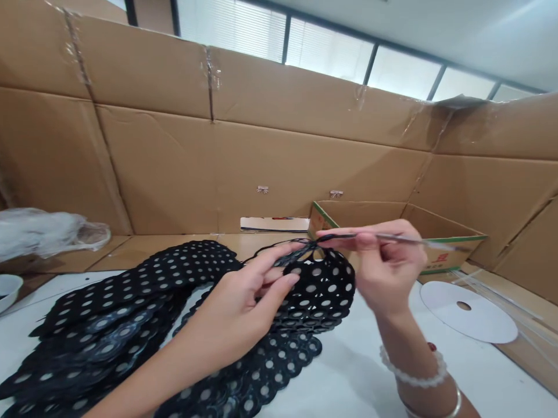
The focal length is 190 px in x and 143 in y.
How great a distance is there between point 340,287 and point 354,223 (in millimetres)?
537

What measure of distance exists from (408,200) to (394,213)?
8.7 centimetres

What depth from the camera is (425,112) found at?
48.8 centimetres

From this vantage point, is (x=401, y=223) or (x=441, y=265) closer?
(x=401, y=223)

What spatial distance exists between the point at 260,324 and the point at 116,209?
1.989ft

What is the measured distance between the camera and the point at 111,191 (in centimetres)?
54.6

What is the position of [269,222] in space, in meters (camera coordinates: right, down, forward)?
(-0.036, 0.074, 0.773)

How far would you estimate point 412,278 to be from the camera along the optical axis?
0.140 metres

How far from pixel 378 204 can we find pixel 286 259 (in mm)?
607

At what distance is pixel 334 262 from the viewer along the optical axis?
0.195 metres

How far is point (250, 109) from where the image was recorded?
0.462 m

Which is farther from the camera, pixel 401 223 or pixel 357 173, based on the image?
pixel 357 173

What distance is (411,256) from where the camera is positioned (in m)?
0.136

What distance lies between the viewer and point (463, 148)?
1.557ft

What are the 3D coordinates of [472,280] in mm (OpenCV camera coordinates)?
(558, 275, 466)

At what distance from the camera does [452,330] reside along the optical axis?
33.3cm

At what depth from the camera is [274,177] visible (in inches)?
22.48

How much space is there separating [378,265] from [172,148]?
54.5 centimetres

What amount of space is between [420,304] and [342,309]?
1.145ft

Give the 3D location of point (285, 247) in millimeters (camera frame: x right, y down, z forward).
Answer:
(7, 50, 183)
